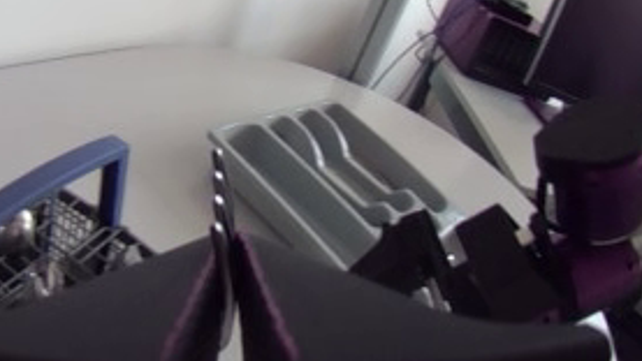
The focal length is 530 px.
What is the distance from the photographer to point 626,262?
259mm

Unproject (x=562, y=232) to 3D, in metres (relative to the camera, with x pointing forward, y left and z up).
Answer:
(0.258, -0.128, -0.030)

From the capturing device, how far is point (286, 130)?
769mm

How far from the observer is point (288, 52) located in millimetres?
1315

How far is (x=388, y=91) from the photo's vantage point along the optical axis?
63.69 inches

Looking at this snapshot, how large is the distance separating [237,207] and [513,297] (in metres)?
0.46

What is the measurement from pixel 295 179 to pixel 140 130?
22.6 cm

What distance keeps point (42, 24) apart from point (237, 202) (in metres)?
0.41

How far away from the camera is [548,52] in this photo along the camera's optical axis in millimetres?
1214

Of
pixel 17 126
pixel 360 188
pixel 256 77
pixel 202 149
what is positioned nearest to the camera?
pixel 17 126

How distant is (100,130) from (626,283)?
629mm

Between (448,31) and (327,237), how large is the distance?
3.392 ft

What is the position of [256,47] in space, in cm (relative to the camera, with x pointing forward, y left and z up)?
(118.8, 14.8, 30.9)

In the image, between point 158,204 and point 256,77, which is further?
point 256,77

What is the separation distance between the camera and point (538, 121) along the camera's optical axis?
4.656ft

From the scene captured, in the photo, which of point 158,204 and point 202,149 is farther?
point 202,149

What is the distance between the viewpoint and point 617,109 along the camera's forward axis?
24.5 centimetres

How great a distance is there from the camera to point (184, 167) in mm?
674

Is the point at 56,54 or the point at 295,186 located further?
the point at 56,54

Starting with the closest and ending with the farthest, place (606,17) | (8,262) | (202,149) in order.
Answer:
(8,262)
(202,149)
(606,17)

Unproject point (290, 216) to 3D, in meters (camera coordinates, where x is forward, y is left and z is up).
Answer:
(0.608, 0.034, -0.042)

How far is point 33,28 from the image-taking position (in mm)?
685

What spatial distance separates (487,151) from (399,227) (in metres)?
0.95
